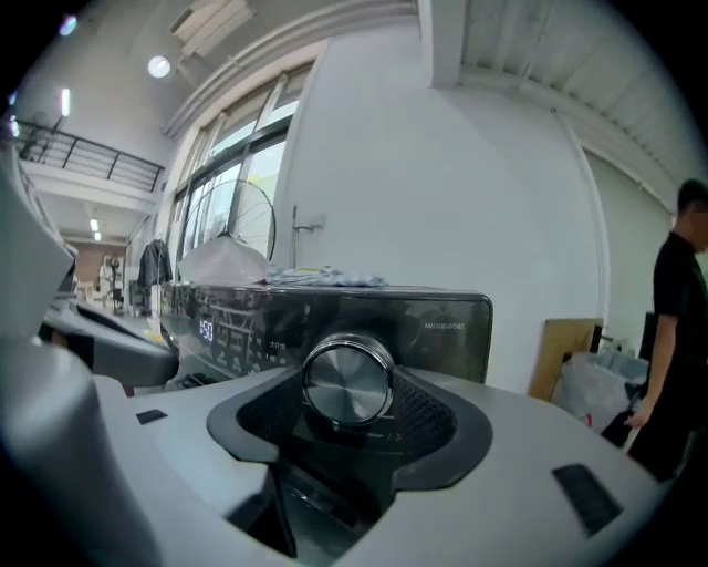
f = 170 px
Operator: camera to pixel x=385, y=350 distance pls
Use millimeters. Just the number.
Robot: 107
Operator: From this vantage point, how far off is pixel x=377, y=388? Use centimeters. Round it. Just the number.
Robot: 11
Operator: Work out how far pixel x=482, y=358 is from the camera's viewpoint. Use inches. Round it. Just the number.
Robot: 4
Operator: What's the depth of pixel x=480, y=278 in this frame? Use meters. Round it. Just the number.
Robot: 0.71
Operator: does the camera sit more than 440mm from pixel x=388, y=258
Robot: Yes.
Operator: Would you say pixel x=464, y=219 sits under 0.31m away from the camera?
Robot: No.
